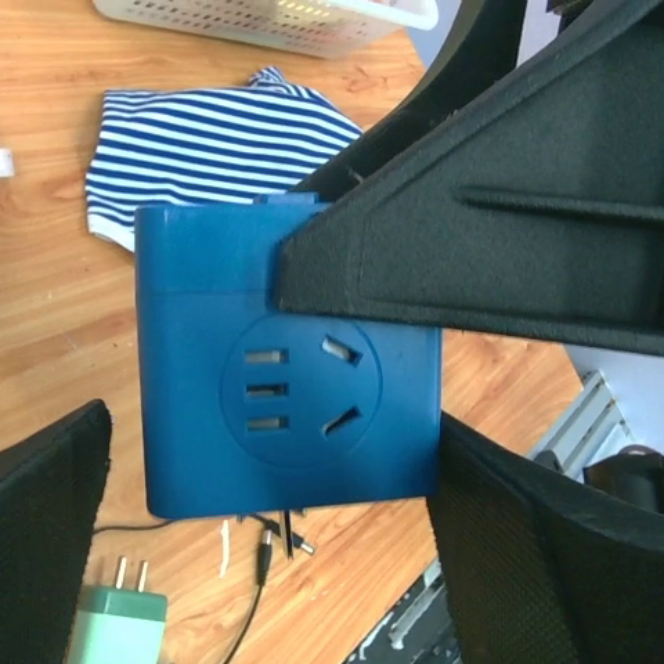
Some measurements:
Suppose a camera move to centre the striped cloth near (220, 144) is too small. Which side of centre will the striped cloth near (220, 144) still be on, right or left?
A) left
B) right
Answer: A
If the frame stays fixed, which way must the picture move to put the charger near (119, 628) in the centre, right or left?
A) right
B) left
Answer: A
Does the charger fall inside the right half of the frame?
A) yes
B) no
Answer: B
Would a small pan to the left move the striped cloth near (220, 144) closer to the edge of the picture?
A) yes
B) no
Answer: B
